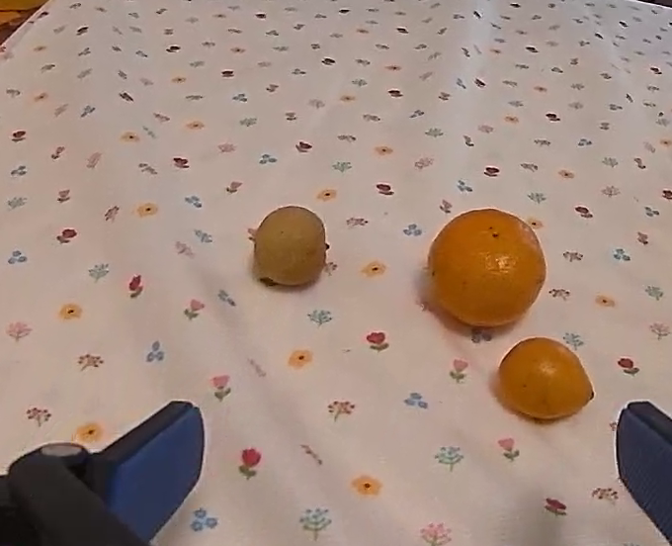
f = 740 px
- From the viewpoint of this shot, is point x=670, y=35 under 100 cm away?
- Yes.
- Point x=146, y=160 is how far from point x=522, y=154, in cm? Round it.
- 17 cm.
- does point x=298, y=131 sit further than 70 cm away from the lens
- No.
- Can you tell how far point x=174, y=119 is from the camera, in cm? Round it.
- 34 cm.
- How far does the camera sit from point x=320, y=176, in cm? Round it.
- 31 cm.
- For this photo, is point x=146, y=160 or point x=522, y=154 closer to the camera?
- Point x=146, y=160.
